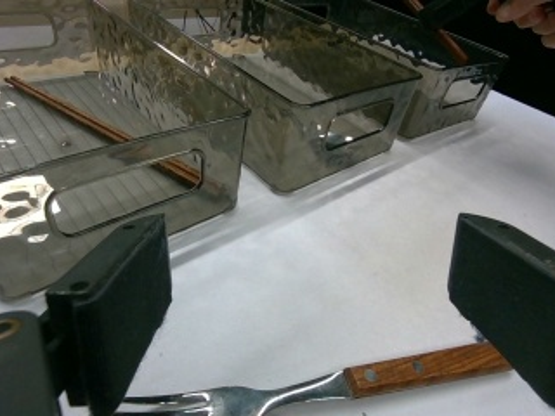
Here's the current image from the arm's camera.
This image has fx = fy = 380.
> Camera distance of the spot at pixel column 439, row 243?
The depth is 27.8 cm.
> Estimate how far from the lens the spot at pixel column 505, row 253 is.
8.0 cm from the camera.
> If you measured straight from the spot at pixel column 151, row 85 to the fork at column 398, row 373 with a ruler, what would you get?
They're about 27.8 cm apart.
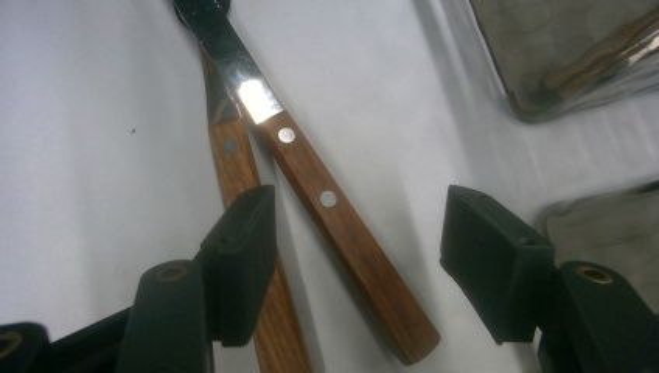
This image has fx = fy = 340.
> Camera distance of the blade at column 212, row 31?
The depth is 13.2 cm.
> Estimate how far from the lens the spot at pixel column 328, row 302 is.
12.3 cm from the camera.
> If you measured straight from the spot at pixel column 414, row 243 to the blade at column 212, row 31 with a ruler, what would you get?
They're about 11.3 cm apart.
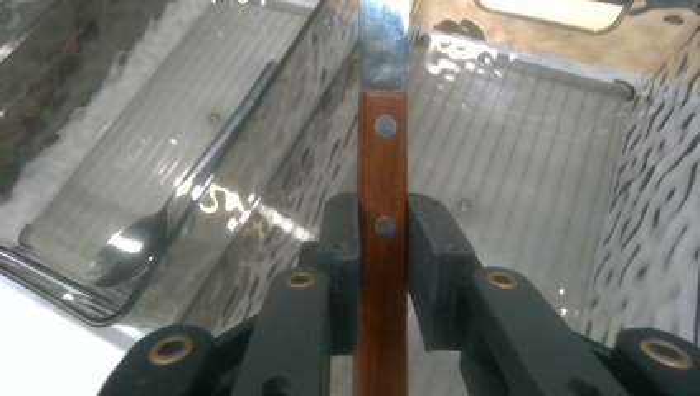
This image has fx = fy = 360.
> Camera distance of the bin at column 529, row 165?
The depth is 22.1 cm.
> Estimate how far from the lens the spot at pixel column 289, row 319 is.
5.5 cm from the camera.
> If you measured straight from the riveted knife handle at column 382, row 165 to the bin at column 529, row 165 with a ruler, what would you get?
They're about 16.9 cm apart.
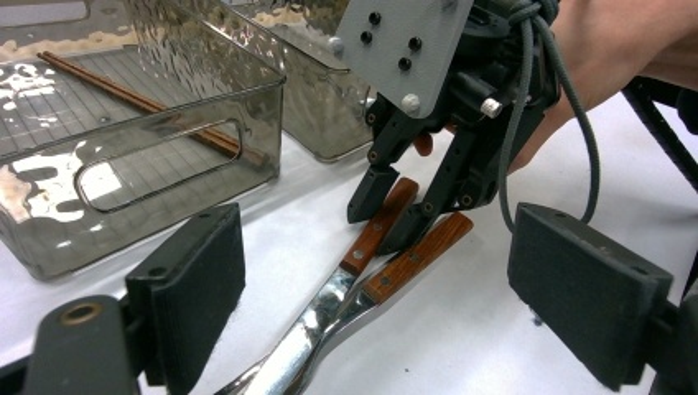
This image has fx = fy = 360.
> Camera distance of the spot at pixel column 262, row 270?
The depth is 20.3 cm.
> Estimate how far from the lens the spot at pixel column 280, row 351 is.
16.8 cm from the camera.
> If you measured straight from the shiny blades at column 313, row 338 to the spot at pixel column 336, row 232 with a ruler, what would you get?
They're about 7.6 cm apart.
